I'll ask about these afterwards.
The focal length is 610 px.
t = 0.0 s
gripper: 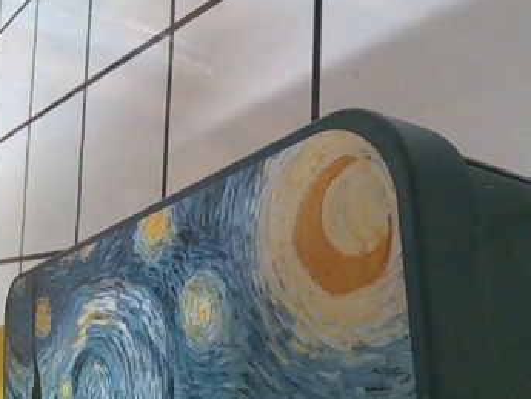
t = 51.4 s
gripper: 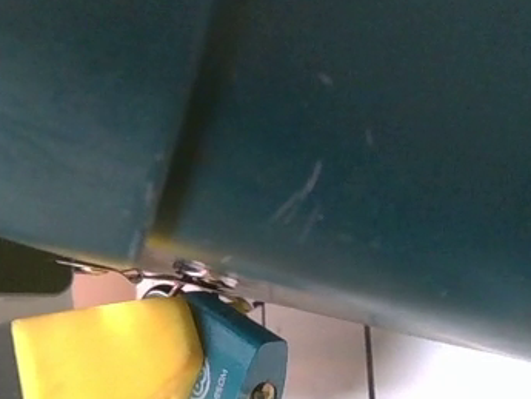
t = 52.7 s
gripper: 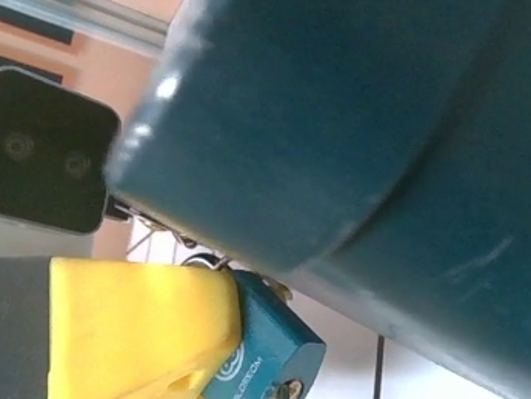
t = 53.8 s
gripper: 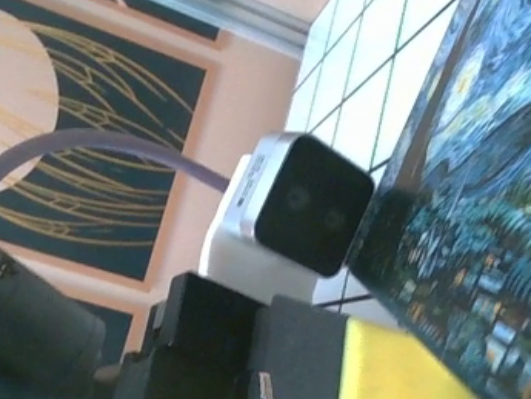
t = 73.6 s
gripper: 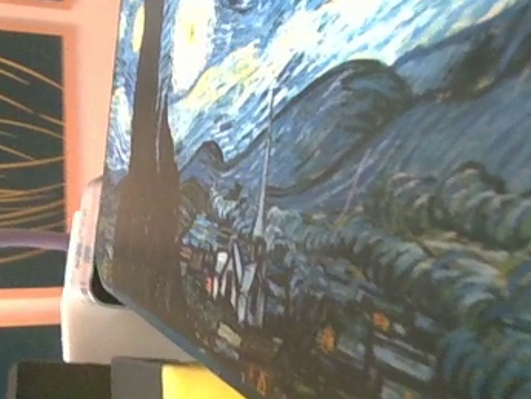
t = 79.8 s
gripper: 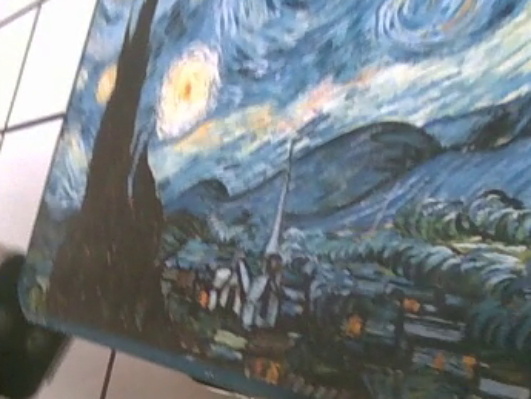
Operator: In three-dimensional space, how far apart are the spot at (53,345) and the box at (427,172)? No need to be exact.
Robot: 6 inches.
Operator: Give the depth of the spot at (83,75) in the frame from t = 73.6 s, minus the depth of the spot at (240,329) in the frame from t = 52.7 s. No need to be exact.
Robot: 26 inches.
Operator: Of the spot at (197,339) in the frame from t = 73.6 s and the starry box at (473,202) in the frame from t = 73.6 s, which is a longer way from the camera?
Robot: The spot at (197,339) in the frame from t = 73.6 s.
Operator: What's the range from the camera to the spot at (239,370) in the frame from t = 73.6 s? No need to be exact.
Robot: 4 inches.
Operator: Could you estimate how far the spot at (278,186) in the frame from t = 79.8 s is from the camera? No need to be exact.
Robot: 4 inches.
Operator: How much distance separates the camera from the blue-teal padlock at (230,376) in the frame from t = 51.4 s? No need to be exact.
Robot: 4 inches.
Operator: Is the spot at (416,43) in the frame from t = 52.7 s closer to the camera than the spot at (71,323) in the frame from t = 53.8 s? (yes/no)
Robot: Yes.
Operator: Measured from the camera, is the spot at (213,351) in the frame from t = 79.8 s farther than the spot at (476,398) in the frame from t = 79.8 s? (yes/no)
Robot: Yes.
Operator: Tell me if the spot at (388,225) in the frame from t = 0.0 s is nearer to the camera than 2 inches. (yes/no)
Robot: No.
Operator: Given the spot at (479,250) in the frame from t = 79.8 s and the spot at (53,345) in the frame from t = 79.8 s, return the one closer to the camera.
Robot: The spot at (479,250) in the frame from t = 79.8 s.
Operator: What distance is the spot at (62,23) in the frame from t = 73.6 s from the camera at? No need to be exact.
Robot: 30 inches.
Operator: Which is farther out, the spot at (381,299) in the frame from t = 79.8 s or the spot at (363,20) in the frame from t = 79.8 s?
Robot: The spot at (363,20) in the frame from t = 79.8 s.
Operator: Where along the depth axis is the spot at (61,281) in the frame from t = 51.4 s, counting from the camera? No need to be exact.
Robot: 8 inches.
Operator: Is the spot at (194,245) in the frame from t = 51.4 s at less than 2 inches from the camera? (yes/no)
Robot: No.
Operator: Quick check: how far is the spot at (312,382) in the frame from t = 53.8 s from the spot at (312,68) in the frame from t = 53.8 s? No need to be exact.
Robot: 24 inches.
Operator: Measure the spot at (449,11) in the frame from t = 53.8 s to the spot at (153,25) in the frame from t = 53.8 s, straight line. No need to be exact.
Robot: 21 inches.
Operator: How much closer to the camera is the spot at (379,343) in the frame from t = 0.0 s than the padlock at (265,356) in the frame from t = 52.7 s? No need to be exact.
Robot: 1 inch.
